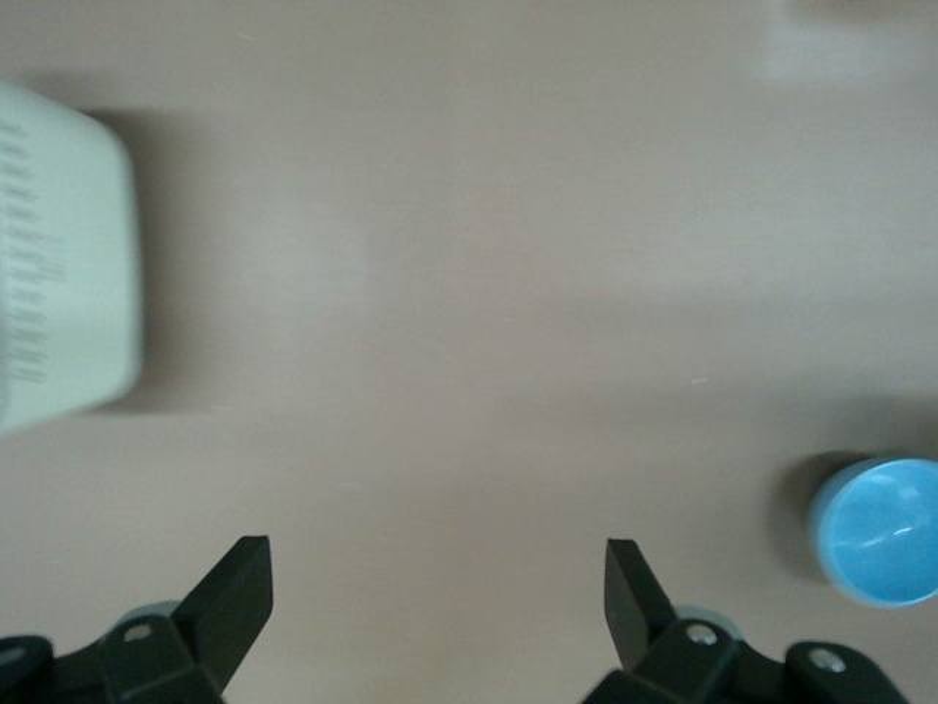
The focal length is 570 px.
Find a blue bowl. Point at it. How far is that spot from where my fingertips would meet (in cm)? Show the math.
Where the fingertips would meet: pixel (437, 573), depth ≈ 16.4 cm
Blue bowl: pixel (880, 533), depth ≈ 52.8 cm
Forward = object depth - fingertip depth = 52.8 - 16.4 = 36.4 cm
Right of the fingertips ≈ 39.2 cm
Down from the fingertips ≈ 10.2 cm
Total distance = √(forward² + right² + down²) = √(36.4² + 39.2² + 10.2²) = 54.5 cm
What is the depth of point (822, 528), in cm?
50.1
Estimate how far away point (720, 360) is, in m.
0.523
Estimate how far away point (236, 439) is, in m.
0.527
